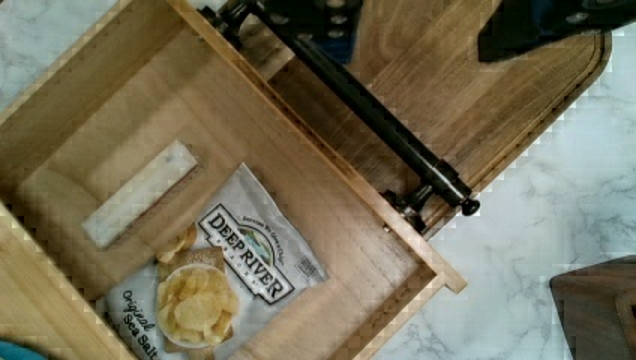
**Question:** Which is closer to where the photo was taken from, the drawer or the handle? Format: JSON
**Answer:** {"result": "handle"}

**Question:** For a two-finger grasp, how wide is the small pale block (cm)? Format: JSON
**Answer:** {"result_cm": 3}

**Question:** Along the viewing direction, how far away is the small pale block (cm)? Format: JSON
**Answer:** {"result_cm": 42}

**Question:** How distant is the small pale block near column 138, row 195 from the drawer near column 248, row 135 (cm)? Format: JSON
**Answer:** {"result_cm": 11}

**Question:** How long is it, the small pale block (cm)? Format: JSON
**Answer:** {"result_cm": 12}

